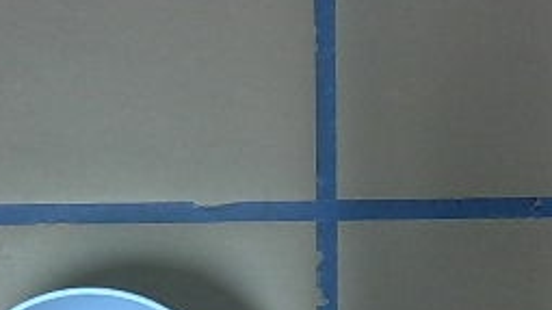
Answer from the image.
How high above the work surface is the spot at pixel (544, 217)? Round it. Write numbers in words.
zero centimetres
